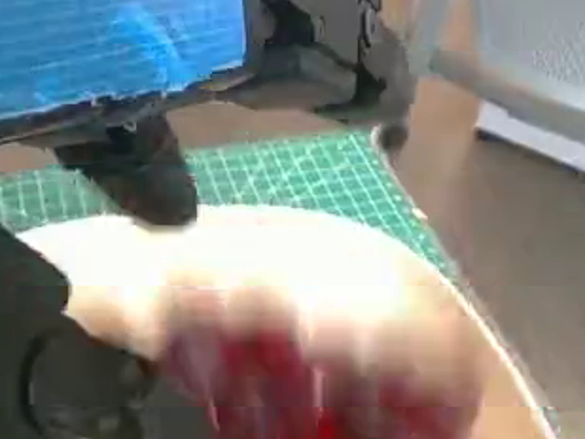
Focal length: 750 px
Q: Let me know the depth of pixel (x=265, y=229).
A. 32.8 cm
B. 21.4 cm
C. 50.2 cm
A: A
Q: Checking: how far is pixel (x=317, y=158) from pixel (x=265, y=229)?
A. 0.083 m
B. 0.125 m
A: B
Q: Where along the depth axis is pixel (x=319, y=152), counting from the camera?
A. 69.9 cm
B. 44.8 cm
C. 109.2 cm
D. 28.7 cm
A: B
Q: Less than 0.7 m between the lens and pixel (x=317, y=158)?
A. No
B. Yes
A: B
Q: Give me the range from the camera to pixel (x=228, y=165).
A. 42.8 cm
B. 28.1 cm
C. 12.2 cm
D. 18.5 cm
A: A
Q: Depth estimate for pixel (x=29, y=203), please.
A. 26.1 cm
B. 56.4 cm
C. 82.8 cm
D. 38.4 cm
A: D
